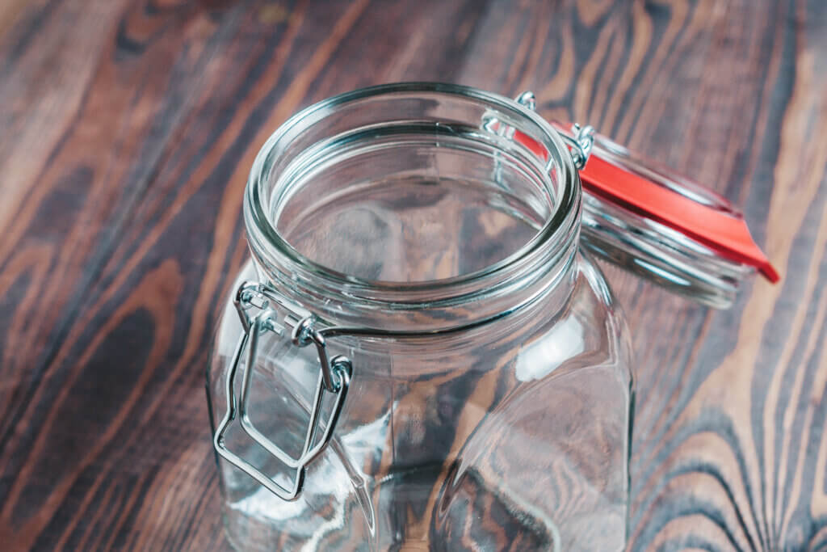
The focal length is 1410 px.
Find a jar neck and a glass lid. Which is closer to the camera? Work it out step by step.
Jar neck: at (427, 295), depth: about 36.5 cm
Glass lid: at (658, 221), depth: about 42.6 cm
Compare the depths: 36.5 < 42.6
Closer to the camera: jar neck
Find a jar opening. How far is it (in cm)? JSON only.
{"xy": [411, 195], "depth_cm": 47.0}
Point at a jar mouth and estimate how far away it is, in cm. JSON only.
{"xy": [440, 128], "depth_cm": 44.3}
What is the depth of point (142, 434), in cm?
49.7
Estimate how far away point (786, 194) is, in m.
0.578
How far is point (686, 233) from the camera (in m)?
0.429
